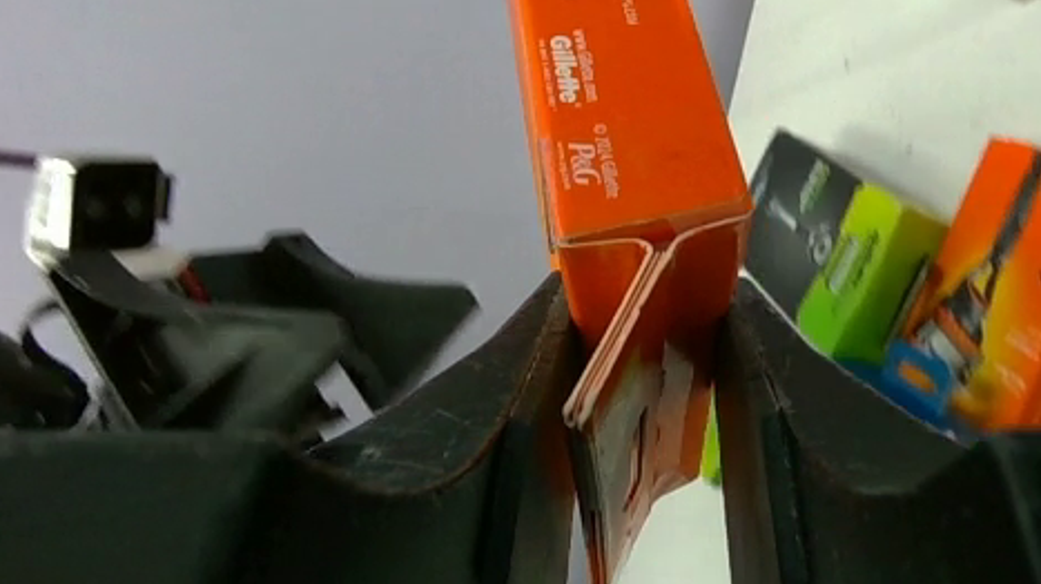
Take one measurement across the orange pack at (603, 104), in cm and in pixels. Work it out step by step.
Actual span ~ 2.4 cm
Opposite edges: (526, 116), (714, 89)
Span in the image = sqrt((714 - 526)**2 + (116 - 89)**2) = 190 px
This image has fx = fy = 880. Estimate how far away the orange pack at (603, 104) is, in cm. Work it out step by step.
Distance from the camera = focal length * actual span / span in the image = 880 * 2.4 / 190 = 11.1 cm
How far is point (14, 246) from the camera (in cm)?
65.1
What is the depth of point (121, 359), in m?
0.311
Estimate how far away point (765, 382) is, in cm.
9.4
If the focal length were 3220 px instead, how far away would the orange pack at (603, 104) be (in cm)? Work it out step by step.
Distance from the camera = focal length * actual span / span in the image = 3220 * 2.4 / 190 = 40.7 cm
